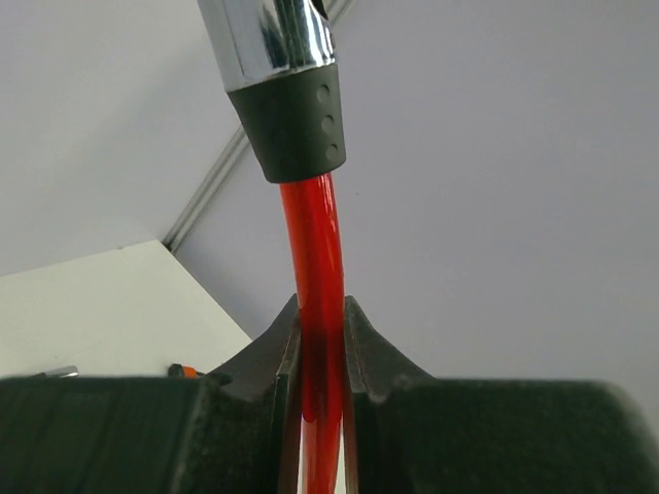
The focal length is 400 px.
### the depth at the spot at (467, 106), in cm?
~67.2 centimetres.

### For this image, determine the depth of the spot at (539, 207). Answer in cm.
~66.9 centimetres.

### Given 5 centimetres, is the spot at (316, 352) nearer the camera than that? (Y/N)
N.

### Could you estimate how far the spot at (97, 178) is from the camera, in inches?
~23.5 inches.

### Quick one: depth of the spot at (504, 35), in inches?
~24.8 inches.

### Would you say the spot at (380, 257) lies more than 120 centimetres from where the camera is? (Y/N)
N.

